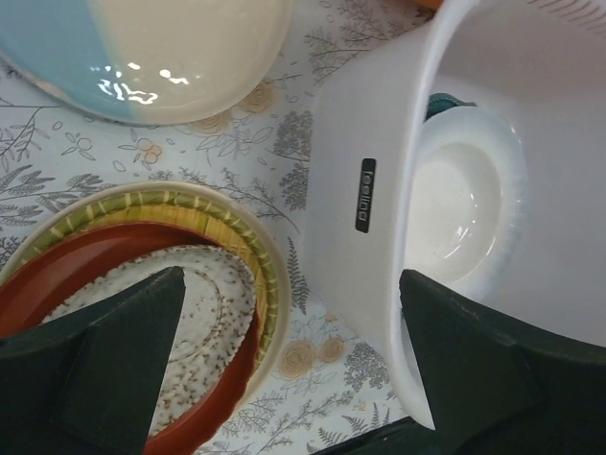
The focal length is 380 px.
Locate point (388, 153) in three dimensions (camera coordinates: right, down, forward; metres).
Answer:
(0.046, -0.040, 0.203)

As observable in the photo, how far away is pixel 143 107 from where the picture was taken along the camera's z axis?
242 millimetres

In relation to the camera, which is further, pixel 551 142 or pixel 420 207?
pixel 551 142

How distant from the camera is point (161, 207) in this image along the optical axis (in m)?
0.241

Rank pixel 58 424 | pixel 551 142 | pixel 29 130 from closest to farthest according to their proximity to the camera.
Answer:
pixel 58 424 → pixel 29 130 → pixel 551 142

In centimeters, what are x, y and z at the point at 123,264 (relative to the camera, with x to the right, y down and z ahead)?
(-10.8, 2.2, 22.3)

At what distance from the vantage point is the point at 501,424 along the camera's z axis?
77 mm

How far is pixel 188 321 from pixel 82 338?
18.5 cm

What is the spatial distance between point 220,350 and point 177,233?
0.091 metres

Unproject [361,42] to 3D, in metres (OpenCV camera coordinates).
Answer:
(0.050, -0.160, 0.327)

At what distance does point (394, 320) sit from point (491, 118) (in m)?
0.216

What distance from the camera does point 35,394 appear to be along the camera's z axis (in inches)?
2.47

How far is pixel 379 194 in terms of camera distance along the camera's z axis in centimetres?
21.8

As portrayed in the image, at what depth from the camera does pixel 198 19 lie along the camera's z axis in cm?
25.1

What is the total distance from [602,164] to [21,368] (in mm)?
491

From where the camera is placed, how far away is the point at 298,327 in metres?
0.349

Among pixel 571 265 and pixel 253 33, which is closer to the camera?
pixel 253 33

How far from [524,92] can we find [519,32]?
151 mm

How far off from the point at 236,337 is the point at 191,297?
0.044 metres

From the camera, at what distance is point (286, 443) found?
367 millimetres

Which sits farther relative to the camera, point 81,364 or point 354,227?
point 354,227

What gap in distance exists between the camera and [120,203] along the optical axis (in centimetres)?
22.8

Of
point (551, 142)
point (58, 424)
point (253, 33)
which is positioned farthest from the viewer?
point (551, 142)
